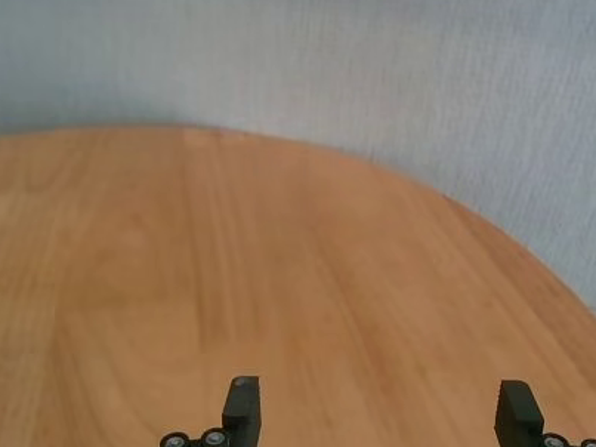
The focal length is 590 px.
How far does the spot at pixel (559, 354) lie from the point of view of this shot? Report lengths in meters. 0.311 m
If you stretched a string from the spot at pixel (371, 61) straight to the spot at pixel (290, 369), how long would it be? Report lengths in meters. 0.274 m
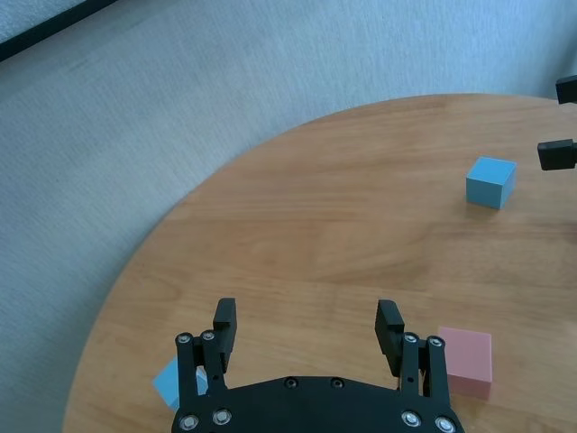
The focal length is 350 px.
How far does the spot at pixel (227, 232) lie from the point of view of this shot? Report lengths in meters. 0.420 m
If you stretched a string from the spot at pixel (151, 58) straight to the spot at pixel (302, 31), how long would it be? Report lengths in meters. 0.240 m
